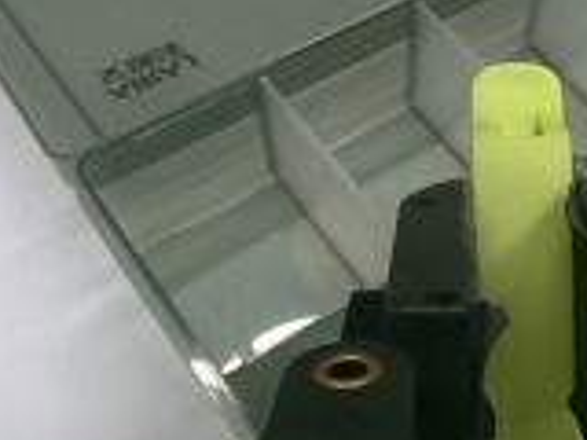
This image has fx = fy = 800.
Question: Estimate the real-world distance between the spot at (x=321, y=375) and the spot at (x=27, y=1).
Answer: 231 millimetres

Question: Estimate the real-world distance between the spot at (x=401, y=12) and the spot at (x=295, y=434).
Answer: 172 millimetres

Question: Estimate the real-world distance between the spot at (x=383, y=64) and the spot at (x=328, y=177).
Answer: 63 millimetres

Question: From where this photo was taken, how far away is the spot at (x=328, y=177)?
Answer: Its depth is about 196 millimetres.

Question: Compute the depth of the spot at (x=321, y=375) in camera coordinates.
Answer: 73 millimetres from the camera.

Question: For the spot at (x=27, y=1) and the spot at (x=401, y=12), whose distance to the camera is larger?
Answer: The spot at (x=27, y=1), I'd say.

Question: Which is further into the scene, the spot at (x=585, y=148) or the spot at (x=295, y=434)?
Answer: The spot at (x=585, y=148) is more distant.

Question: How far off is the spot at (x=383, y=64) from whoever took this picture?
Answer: Close to 244 millimetres.

